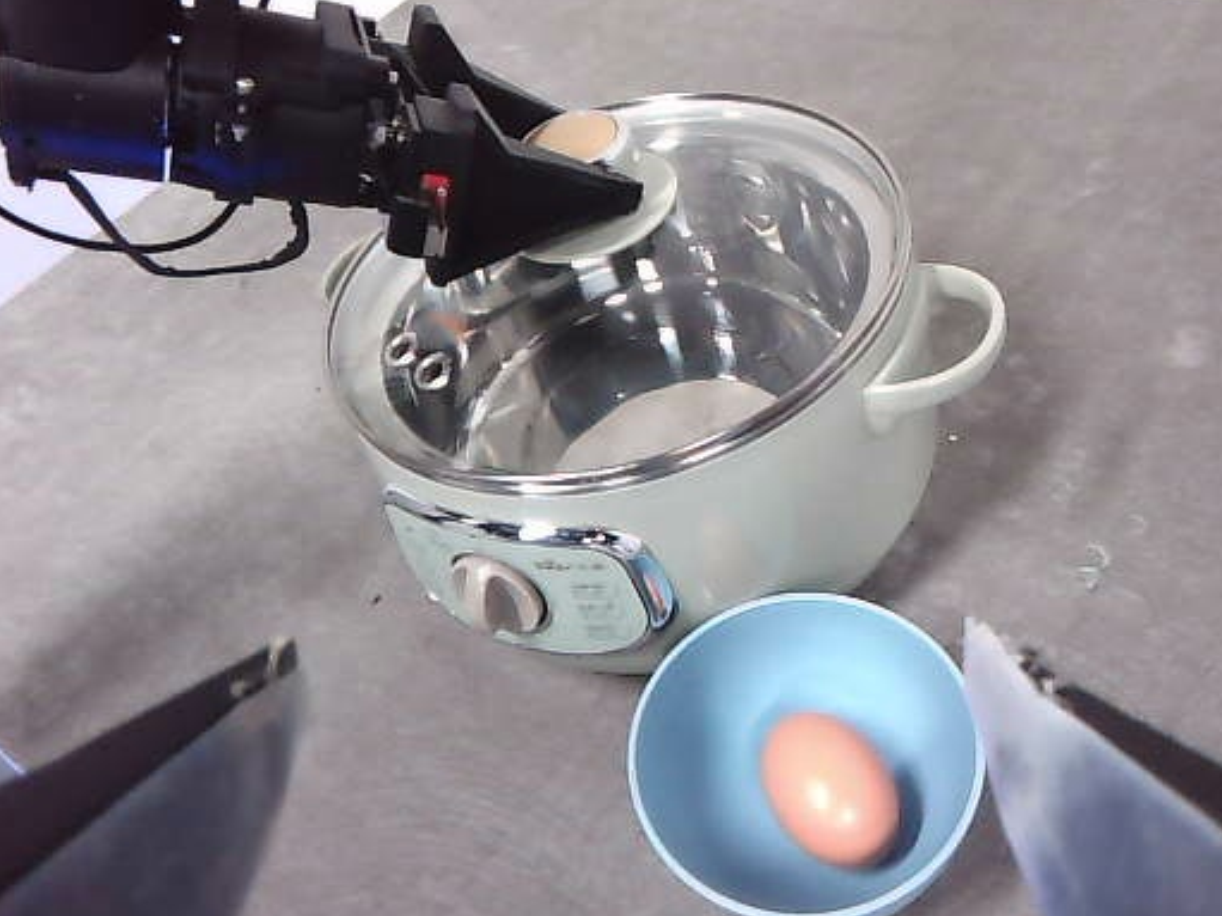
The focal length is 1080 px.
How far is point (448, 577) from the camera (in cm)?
40.8
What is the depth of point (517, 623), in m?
0.403
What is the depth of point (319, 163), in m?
0.356
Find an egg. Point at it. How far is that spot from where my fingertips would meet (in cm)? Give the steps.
Where the fingertips would meet: at (644, 668), depth: about 13.4 cm
Egg: at (828, 785), depth: about 36.8 cm
Forward = object depth - fingertip depth = 36.8 - 13.4 = 23.4 cm
Right of the fingertips: about 6.2 cm
Down from the fingertips: about 8.5 cm
Distance = sqrt(forward^2 + right^2 + down^2) = sqrt(23.4^2 + 6.2^2 + 8.5^2) = 25.7 cm
